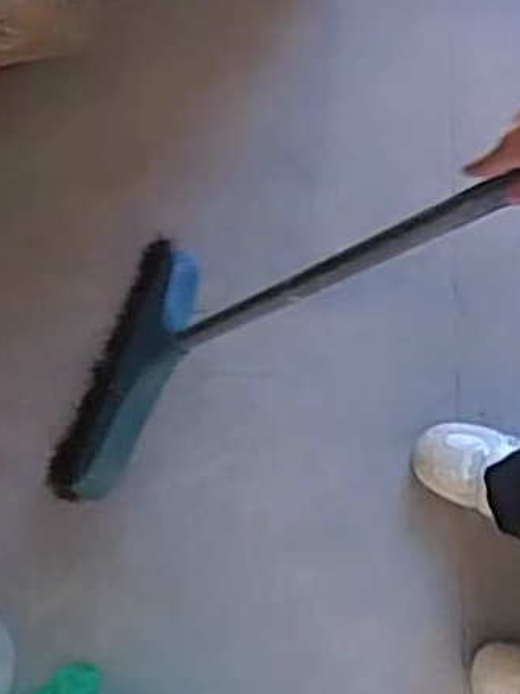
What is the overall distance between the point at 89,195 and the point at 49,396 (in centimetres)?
30.2

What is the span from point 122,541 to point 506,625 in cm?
50.2

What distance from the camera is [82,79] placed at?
51.22 inches

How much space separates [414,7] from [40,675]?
3.706 ft

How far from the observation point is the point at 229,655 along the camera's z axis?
1206 millimetres

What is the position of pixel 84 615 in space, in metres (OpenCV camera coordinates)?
(-0.225, 0.340, 1.185)

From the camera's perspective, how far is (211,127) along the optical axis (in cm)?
136.7

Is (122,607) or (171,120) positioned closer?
(122,607)

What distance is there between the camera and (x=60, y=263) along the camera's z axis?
4.351ft

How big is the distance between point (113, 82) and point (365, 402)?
0.587 meters

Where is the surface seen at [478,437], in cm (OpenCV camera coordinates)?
(27.5, 11.2, 119.7)

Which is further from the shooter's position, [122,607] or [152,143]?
[152,143]

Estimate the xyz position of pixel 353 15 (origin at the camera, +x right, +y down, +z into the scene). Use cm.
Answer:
(14.7, -52.7, 143.9)

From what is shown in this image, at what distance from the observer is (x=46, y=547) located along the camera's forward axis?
3.959 feet

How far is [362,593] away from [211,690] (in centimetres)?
22.9

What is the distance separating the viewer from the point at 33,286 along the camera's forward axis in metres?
1.313

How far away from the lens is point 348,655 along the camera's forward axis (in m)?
1.213

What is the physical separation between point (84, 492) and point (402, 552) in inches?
17.32

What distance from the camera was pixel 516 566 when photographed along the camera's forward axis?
122.3cm

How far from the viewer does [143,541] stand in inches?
48.50
